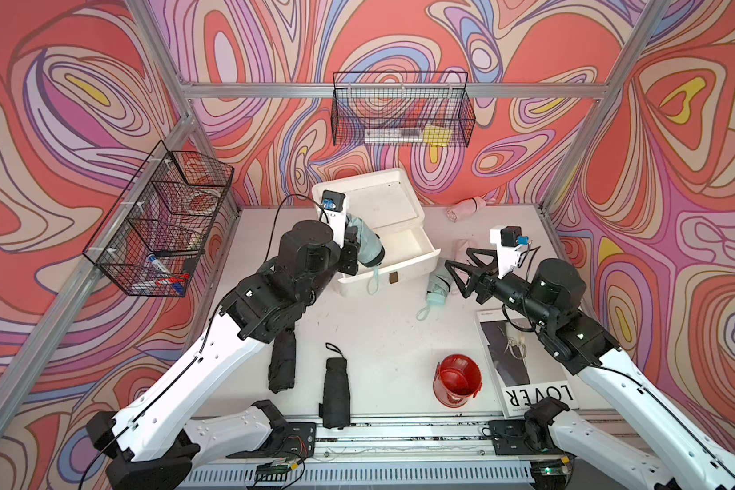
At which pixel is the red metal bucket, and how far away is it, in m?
(458, 378), 0.833 m
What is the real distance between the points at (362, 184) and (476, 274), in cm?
47.4
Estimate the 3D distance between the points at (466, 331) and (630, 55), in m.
0.833
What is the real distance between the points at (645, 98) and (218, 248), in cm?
133.6
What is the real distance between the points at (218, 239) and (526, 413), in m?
1.068
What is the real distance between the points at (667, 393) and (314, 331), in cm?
87.0
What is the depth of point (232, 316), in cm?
42.6
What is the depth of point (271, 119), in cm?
100.6
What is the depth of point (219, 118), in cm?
98.8
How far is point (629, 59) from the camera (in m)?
0.835
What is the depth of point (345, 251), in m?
0.551
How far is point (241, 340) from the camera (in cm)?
40.6
